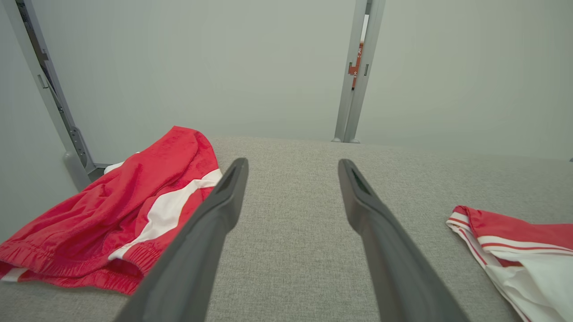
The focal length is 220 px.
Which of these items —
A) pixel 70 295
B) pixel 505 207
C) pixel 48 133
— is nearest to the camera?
pixel 70 295

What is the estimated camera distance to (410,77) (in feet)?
2.27

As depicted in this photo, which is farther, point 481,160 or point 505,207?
point 481,160

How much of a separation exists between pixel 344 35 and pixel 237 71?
0.35 metres

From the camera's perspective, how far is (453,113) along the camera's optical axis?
74.4 centimetres

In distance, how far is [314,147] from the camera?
0.44 metres

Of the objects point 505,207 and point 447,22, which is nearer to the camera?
point 505,207

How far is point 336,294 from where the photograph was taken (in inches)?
7.67

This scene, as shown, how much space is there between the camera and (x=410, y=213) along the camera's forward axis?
0.920ft

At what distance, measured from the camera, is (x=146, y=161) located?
0.32 meters

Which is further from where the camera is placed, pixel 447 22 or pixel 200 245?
pixel 447 22

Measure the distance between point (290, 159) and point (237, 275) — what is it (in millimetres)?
218

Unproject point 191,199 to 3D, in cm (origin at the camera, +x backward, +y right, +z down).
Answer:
(-25.1, -10.9, 5.3)

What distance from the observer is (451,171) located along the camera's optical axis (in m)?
0.38

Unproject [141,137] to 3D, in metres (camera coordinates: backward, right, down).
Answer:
(-0.816, -0.548, -0.059)

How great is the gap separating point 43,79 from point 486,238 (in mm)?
948

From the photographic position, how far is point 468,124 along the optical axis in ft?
2.50

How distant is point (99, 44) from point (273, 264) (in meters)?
0.86

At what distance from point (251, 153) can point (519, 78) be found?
914 mm

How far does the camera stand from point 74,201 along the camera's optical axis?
10.28 inches

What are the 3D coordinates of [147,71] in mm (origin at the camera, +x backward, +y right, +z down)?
(-701, -453, -269)

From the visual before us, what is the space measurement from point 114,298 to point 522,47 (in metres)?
1.10

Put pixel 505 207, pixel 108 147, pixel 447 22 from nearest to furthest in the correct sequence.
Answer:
pixel 505 207, pixel 447 22, pixel 108 147
